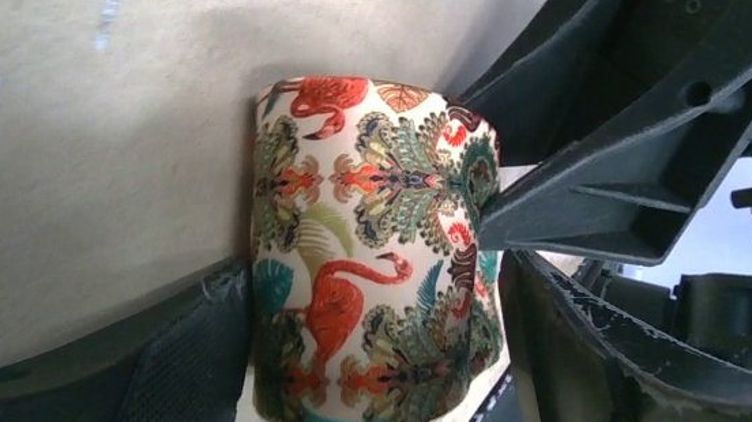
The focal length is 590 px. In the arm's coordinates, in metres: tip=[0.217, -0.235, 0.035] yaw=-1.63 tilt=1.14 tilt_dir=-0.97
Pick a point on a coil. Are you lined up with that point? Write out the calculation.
Coil: at (375, 248)
Where the gripper would land if lowered straight down: (389, 263)
Gap right in the image ≈ -0.016 m
Gap up in the image ≈ 0.011 m
Image right, in the arm's axes = (cos(yaw), sin(yaw)) = (cos(-1.63), sin(-1.63)) = (-0.059, -0.998)
Image up, in the arm's axes = (-sin(yaw), cos(yaw)) = (0.998, -0.059)
Move = gap right × image right + gap up × image up = -0.016 × (-0.059, -0.998) + 0.011 × (0.998, -0.059) = (0.012, 0.015) m
Goal = tip + move = (0.217, -0.235) + (0.012, 0.015) = (0.229, -0.220) m
Length of the move = √(0.012² + 0.015²) = 0.019 m
Lined up (within 0.02 m)? 0.019 < 0.02, so yes
